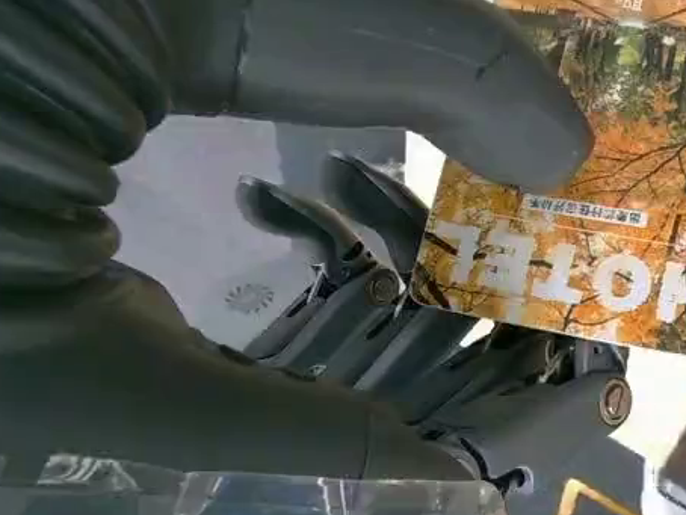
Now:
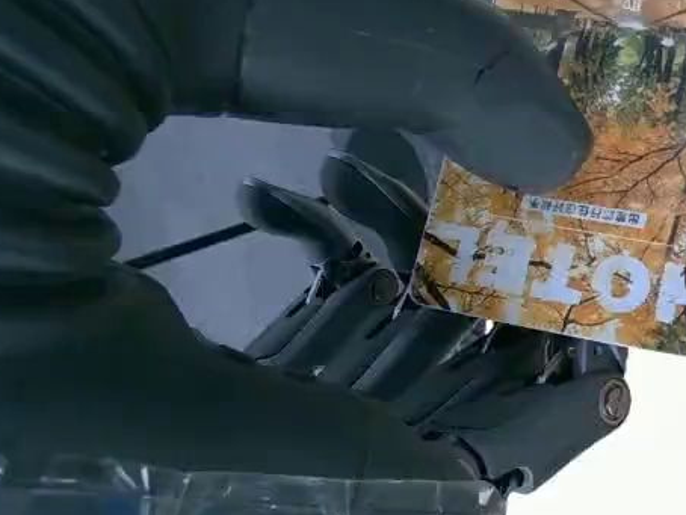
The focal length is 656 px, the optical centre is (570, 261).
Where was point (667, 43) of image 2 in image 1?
moved
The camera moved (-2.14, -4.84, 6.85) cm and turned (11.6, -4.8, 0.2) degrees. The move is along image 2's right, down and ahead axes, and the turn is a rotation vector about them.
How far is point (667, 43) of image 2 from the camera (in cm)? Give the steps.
Match in image 1: it moved, so can't triangulate
Depth by eye ≈ 12.2 cm
